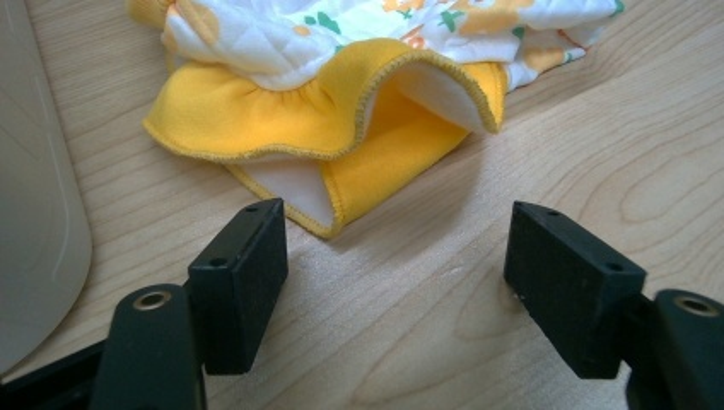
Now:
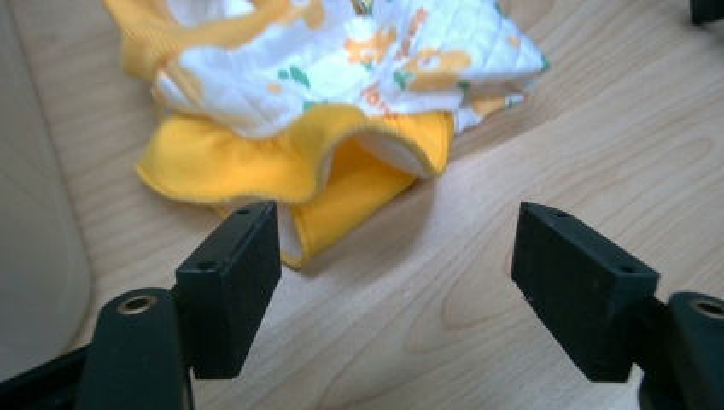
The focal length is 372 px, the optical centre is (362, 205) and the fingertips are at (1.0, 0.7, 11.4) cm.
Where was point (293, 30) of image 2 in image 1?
out of view
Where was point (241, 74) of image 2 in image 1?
[263, 14]
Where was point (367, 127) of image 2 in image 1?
[423, 56]
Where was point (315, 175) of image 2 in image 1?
[353, 120]
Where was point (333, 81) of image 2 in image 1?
[367, 29]
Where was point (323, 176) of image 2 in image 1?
[364, 121]
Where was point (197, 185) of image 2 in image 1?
[212, 140]
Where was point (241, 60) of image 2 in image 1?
[263, 3]
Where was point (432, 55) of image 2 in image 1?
out of view
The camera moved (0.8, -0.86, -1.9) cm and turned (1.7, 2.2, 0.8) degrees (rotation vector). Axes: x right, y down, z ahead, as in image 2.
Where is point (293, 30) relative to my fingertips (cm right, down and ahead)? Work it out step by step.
Same point in image 1: out of view, so can't triangulate
Depth ≈ 15.4 cm
Right of the camera = (x − centre x) × depth / focal length = (293 − 362) × 15.4 / 372 = -2.9 cm
Down from the camera = (y − centre y) × depth / focal length = (30 − 205) × 15.4 / 372 = -7.2 cm
Offset = (right, down, depth) − fingertips = (-2.9, -7.2, 15.4) − (1.0, 0.7, 11.4) = (-3.9, -7.9, 4.0) cm
Between the fingers? no
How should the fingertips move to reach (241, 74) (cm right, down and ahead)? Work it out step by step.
Same point in image 1: (263, 14)
Lens distortion: small
Without the rotation = (263, 14) rotated by (-1.7, -2.2, -0.8) degrees = (247, 27)
Disparity in y = 27 − 74 = -47 px
Pixels from centre = 27 − 205 = -178 px
Depth = (focal length × move down − pixels from centre × move ahead) / disparity = (372 × (-0.86) − (-178) × (-1.9)) / (-47) = (-319.92 − 338.2) / (-47) = -658.12 / (-47) = 14.0 cm
Right of the camera = (x − centre x) × depth / focal length = (241 − 362) × 14.0 / 372 = -4.6 cm
Down from the camera = (y − centre y) × depth / focal length = (74 − 205) × 14.0 / 372 = -4.9 cm
Offset = (right, down, depth) − fingertips = (-4.6, -4.9, 14.0) − (1.0, 0.7, 11.4) = (-5.6, -5.6, 2.6) cm
Between the fingers? no
